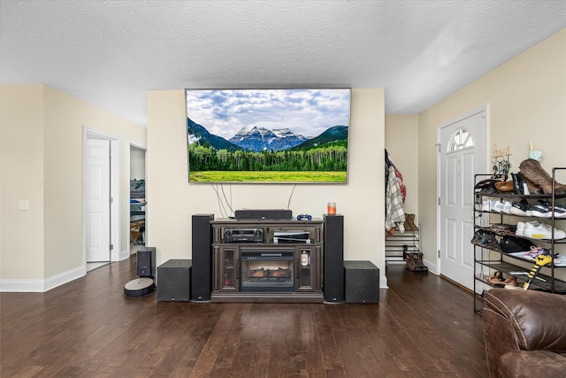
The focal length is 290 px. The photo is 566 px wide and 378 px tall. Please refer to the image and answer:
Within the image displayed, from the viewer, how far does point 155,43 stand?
105 inches

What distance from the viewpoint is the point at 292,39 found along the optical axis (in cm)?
258

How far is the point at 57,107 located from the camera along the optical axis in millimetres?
3883

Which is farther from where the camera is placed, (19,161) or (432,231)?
(432,231)

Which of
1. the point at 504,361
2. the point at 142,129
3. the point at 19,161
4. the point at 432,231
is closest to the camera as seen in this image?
the point at 504,361

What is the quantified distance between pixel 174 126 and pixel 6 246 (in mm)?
2568

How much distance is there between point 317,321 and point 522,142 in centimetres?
264

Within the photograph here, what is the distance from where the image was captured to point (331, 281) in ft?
10.8

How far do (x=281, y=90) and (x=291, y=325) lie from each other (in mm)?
2579

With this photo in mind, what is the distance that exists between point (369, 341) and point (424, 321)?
2.38 ft

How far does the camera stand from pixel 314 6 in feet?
6.98

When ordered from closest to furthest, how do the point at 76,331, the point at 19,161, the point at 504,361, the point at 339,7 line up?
the point at 504,361 < the point at 339,7 < the point at 76,331 < the point at 19,161

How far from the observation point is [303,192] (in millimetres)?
3832

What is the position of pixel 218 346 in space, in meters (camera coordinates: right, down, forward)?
(-0.52, 1.27, 2.35)

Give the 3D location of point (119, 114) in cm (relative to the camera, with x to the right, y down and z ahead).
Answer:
(-279, -127, 500)

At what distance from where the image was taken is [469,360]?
85.0 inches

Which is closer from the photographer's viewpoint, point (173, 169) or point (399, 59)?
point (399, 59)

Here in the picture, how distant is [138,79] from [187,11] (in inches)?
62.8

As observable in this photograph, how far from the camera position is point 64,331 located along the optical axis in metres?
2.60

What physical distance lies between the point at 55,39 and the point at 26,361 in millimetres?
2619

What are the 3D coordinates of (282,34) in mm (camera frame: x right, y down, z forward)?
(-4, -1318, 2506)

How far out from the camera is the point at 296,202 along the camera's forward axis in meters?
3.83

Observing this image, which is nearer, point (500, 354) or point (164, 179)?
point (500, 354)
